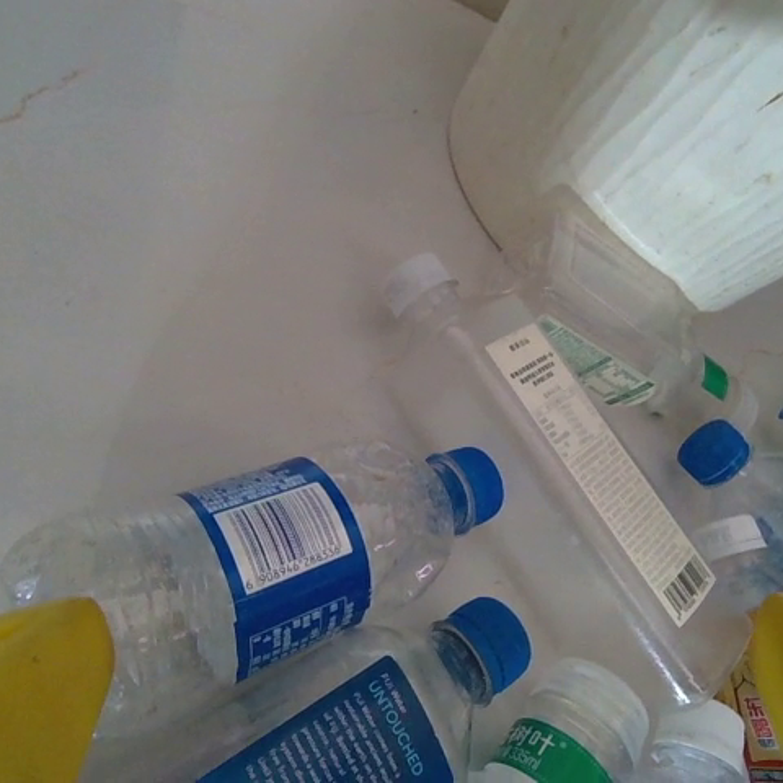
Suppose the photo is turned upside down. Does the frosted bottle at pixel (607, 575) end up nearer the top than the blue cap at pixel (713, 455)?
Yes
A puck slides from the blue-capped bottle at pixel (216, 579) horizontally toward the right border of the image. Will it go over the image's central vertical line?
Yes
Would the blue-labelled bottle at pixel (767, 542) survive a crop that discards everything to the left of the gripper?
Yes
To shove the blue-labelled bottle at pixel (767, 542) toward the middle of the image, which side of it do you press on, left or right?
Right
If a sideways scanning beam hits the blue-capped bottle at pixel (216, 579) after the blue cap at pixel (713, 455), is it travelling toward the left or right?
Left
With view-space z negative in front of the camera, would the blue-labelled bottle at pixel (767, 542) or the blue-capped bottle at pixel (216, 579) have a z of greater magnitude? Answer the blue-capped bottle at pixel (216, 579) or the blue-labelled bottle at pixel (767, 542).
The blue-labelled bottle
